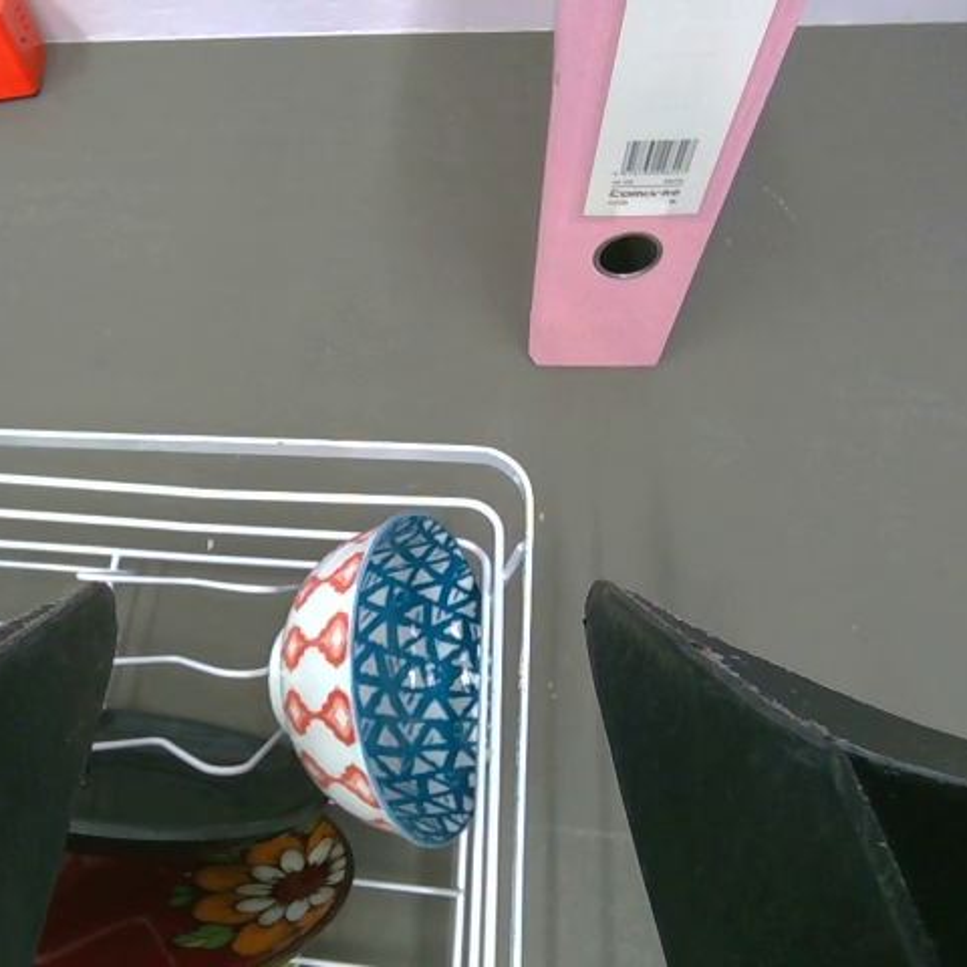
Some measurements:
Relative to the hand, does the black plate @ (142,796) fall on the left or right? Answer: Hmm, left.
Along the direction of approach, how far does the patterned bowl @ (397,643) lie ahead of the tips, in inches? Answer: The patterned bowl @ (397,643): 2.7 in.
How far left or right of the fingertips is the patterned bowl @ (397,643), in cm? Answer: Estimate: 1.5 cm right.
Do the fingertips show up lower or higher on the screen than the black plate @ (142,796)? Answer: The fingertips are higher in the shot.
